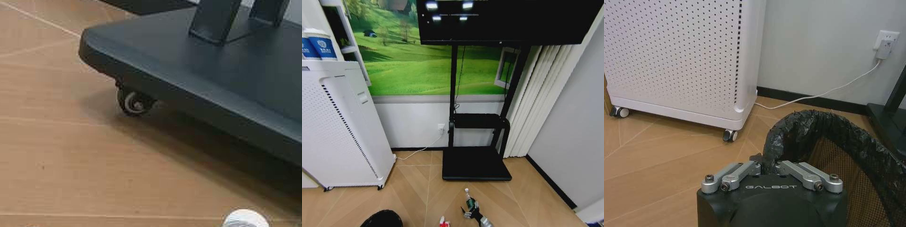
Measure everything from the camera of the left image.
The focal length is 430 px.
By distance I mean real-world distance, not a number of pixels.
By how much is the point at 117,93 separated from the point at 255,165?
16.9 centimetres

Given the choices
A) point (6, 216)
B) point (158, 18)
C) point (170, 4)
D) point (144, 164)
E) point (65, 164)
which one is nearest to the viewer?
point (6, 216)

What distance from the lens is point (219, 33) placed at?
48.8cm

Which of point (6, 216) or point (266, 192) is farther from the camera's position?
point (266, 192)

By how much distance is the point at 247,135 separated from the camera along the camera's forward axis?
36.5 cm

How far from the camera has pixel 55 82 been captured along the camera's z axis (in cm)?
52.2

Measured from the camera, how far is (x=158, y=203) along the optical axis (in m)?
0.361

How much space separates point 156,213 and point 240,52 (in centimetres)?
22.8

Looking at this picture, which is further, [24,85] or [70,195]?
[24,85]

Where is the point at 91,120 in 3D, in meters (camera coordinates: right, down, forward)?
(-0.064, 0.008, 0.460)

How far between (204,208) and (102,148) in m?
0.113

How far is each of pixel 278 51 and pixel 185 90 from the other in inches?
8.01

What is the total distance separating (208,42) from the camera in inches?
19.51

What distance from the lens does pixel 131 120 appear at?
48.2 cm

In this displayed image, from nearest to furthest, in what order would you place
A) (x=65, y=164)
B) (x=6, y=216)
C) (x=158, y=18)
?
1. (x=6, y=216)
2. (x=65, y=164)
3. (x=158, y=18)

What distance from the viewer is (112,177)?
37.5 centimetres

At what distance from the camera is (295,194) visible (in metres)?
0.424

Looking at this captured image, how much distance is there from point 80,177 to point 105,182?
0.073ft

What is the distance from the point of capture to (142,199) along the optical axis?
358 millimetres

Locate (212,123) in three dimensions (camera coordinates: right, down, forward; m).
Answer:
(0.052, 0.009, 0.379)

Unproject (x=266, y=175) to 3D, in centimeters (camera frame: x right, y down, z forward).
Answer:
(11.5, 6.3, 44.3)

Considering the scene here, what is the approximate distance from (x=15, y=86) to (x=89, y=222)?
0.745 feet

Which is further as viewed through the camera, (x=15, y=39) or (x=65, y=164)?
(x=15, y=39)
